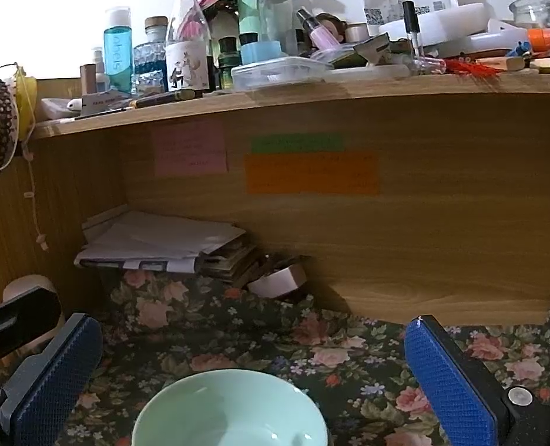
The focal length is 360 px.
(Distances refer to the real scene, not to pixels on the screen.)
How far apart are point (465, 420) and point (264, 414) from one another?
10.02 inches

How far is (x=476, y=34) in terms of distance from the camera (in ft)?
0.865

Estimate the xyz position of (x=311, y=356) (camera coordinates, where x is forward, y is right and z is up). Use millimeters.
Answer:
(463, 50, -179)

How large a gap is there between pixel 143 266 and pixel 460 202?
17.62 inches

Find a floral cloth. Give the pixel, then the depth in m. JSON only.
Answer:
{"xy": [378, 393], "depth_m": 0.385}

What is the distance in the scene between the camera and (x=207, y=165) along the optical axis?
1.905ft

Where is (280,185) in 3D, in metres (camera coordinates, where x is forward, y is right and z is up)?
(0.546, 0.009, 0.056)

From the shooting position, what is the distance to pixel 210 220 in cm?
61.0

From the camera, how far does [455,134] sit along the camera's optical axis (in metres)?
0.431

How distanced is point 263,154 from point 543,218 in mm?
430

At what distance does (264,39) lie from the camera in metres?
0.379

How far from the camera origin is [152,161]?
0.616 metres

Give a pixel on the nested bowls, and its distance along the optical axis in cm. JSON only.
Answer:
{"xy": [228, 444], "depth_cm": 26.8}

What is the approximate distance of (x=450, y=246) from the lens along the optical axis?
47.7 cm

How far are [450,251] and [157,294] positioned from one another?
0.426 meters

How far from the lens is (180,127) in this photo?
576 mm

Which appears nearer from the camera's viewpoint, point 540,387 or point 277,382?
point 277,382

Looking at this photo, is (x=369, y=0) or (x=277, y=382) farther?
(x=369, y=0)

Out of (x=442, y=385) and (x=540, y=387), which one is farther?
(x=540, y=387)
